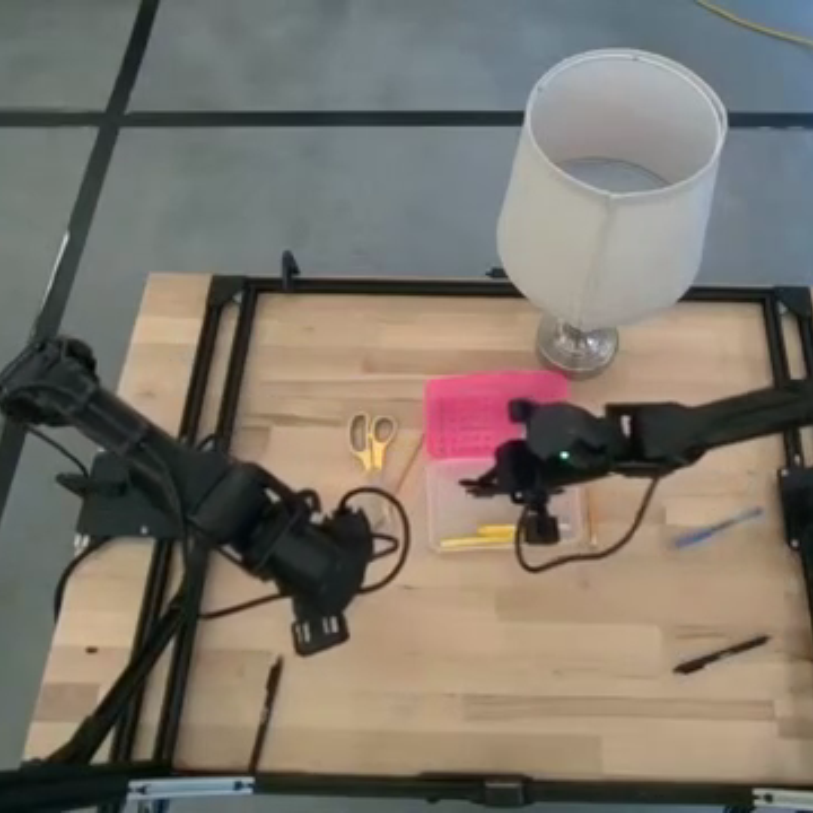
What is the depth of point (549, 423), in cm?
77.5
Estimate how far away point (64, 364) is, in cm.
64.1
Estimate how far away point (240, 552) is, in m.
0.670
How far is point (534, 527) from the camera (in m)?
0.850
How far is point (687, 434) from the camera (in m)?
0.758
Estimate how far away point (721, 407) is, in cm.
74.8
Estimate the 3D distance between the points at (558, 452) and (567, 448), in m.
0.012
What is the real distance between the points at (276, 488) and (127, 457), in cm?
12.8
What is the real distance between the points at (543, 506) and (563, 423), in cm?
15.4
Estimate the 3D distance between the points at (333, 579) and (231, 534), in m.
0.097
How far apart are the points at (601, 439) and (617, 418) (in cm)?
3.1
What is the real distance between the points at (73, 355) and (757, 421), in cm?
66.6
